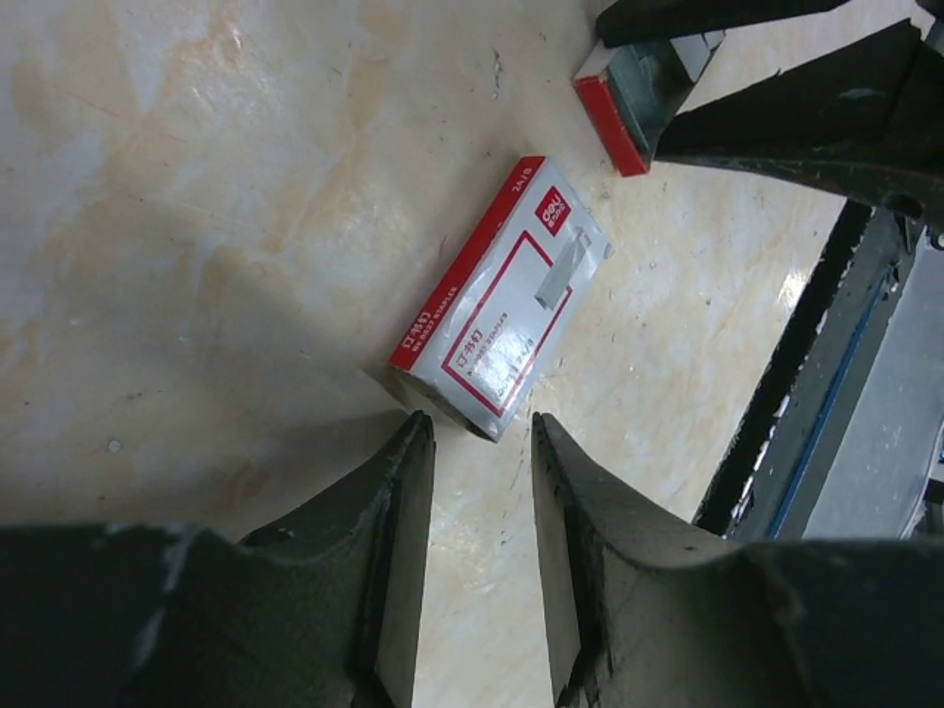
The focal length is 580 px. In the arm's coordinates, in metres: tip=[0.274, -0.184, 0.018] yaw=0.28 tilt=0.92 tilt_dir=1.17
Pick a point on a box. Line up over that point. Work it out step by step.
Box: pixel (477, 347)
Where the gripper would land: (480, 428)
Error right in the image ≈ -0.002 m
Error up in the image ≈ 0.021 m
Image right, in the arm's axes = (cos(yaw), sin(yaw)) = (cos(0.28), sin(0.28)) = (0.961, 0.276)
Image up, in the arm's axes = (-sin(yaw), cos(yaw)) = (-0.276, 0.961)
Move = error right · image right + error up · image up = -0.002 · (0.961, 0.276) + 0.021 · (-0.276, 0.961) = (-0.008, 0.020) m
New position = tip + move = (0.274, -0.184) + (-0.008, 0.020) = (0.266, -0.164) m
Distance to move = √((-0.008)² + 0.020²) = 0.022 m
Already lined up (within 0.02 m)? 0.022 ≥ 0.02, so no
